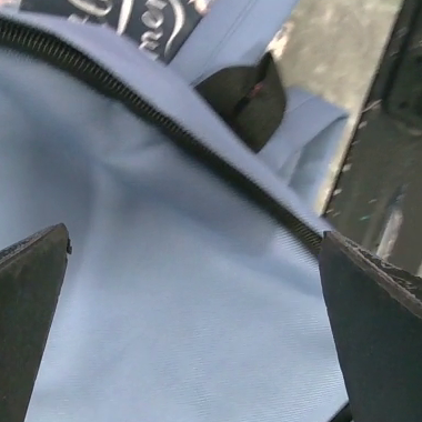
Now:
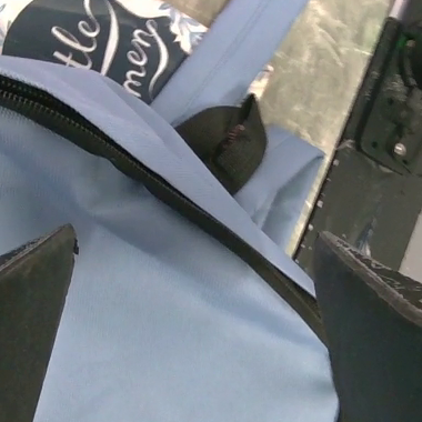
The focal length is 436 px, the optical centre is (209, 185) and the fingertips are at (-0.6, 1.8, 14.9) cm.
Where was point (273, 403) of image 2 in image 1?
[298, 359]
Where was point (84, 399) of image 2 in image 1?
[108, 355]
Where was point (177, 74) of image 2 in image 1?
[193, 35]
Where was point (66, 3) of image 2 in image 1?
out of view
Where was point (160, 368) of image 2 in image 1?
[179, 321]
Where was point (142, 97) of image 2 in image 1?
[159, 58]
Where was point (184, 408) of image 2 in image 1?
[208, 363]
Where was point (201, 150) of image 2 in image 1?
[221, 109]
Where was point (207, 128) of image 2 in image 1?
[225, 87]
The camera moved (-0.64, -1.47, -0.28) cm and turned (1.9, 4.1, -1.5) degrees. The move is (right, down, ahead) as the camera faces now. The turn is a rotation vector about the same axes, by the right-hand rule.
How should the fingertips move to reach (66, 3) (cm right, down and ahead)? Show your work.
Match in image 1: out of view, so can't triangulate
Depth ~ 24.2 cm
Right of the camera = (x - centre x) * depth / focal length = (66 - 209) * 24.2 / 436 = -7.9 cm
Down from the camera = (y - centre y) * depth / focal length = (3 - 185) * 24.2 / 436 = -10.1 cm
Offset = (right, down, depth) - fingertips = (-7.9, -10.1, 24.2) - (-0.6, 1.8, 14.9) = (-7.3, -11.9, 9.3) cm
Would closing now pinch that exact spot? no
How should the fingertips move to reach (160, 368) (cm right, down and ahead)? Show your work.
Match in image 1: (179, 321)
Lens distortion: small
With the camera's turn undone = (179, 321) rotated by (-1.9, -4.1, 1.5) degrees = (143, 337)
Shift in y = 337 - 368 = -31 px
Pixels from centre = 337 - 185 = 152 px
Depth = (focal length * move down - pixels from centre * move ahead) / shift = (436 * (-1.47) - 152 * (-0.28)) / (-31) = (-640.92 - (-42.56)) / (-31) = -598.36 / (-31) = 19.3 cm
Right of the camera = (x - centre x) * depth / focal length = (160 - 209) * 19.3 / 436 = -2.2 cm
Down from the camera = (y - centre y) * depth / focal length = (368 - 185) * 19.3 / 436 = 8.1 cm
Offset = (right, down, depth) - fingertips = (-2.2, 8.1, 19.3) - (-0.6, 1.8, 14.9) = (-1.6, 6.3, 4.4) cm
Would closing now pinch that exact spot? no
